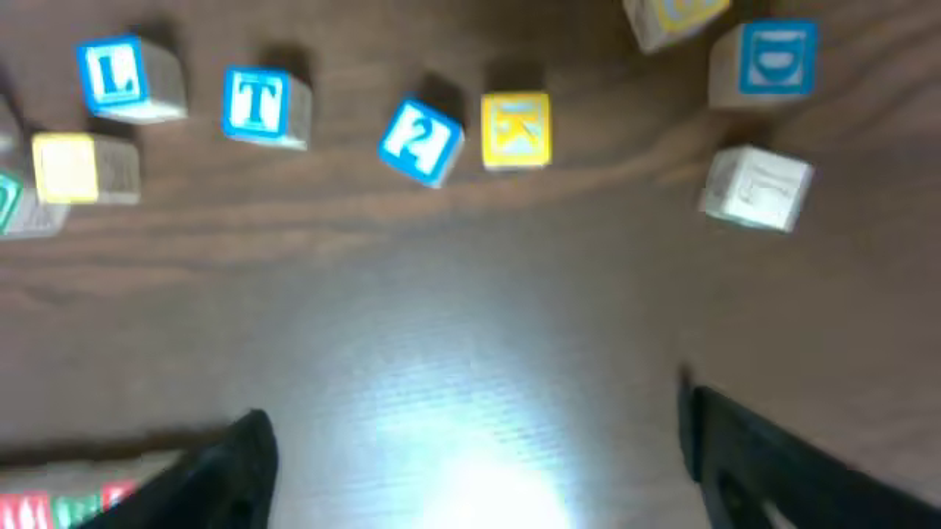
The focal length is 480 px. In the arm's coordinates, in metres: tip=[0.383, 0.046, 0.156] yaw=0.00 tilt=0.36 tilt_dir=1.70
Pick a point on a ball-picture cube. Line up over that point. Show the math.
Ball-picture cube: at (762, 66)
Spot straight below the gripper: (482, 304)
Error right in the image ~ 0.125 m
Error up in the image ~ 0.114 m
Image right, in the arm's axes = (cos(yaw), sin(yaw)) = (cos(0.00), sin(0.00)) = (1.000, 0.000)
Image up, in the arm's axes = (-sin(yaw), cos(yaw)) = (0.000, 1.000)
Move = error right * image right + error up * image up = 0.125 * (1.000, 0.000) + 0.114 * (0.000, 1.000) = (0.125, 0.114) m
Goal = tip + move = (0.383, 0.046) + (0.125, 0.114) = (0.508, 0.160) m
Length of the move = sqrt(0.125**2 + 0.114**2) = 0.169 m
Lined up already (within 0.02 m)? 0.169 >= 0.02, so no
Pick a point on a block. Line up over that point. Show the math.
Block: at (422, 140)
Spot straight below the gripper: (482, 304)
Error right in the image ~ -0.027 m
Error up in the image ~ 0.082 m
Image right, in the arm's axes = (cos(yaw), sin(yaw)) = (cos(0.00), sin(0.00)) = (1.000, 0.000)
Image up, in the arm's axes = (-sin(yaw), cos(yaw)) = (0.000, 1.000)
Move = error right * image right + error up * image up = -0.027 * (1.000, 0.000) + 0.082 * (0.000, 1.000) = (-0.027, 0.082) m
Goal = tip + move = (0.383, 0.046) + (-0.027, 0.082) = (0.356, 0.128) m
Length of the move = sqrt((-0.027)**2 + 0.082**2) = 0.086 m
Lined up already (within 0.02 m)? 0.086 >= 0.02, so no
